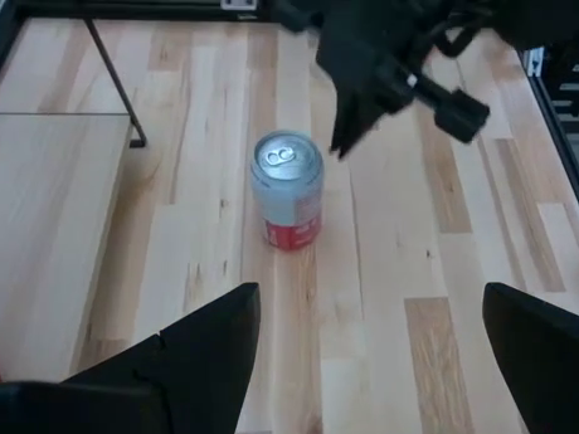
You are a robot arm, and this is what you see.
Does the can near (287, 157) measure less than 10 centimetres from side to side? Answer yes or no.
yes
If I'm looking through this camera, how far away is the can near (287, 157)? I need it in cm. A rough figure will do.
roughly 33 centimetres
